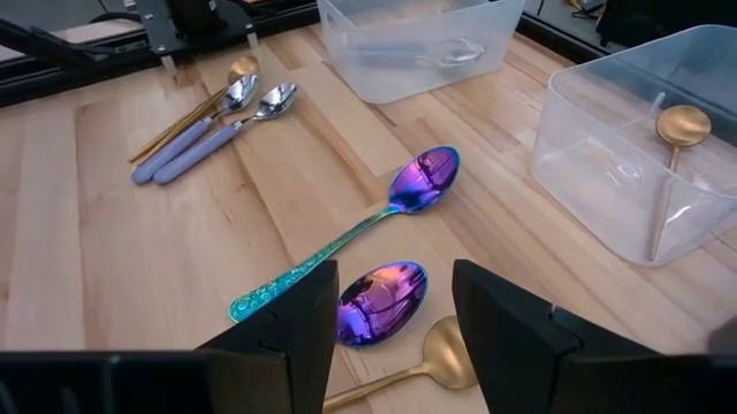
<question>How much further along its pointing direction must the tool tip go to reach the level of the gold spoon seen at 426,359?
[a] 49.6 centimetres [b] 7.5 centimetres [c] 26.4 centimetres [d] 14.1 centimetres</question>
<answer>b</answer>
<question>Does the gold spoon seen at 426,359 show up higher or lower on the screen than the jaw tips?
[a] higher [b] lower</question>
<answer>b</answer>
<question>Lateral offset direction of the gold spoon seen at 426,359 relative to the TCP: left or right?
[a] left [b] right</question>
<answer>b</answer>
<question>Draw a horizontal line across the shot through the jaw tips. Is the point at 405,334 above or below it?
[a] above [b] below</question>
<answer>b</answer>
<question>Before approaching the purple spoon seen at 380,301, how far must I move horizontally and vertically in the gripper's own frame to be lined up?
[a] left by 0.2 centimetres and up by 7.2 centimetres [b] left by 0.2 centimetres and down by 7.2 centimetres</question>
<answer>b</answer>
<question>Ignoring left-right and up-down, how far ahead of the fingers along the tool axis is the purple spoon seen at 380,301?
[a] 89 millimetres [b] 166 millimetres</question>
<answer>a</answer>
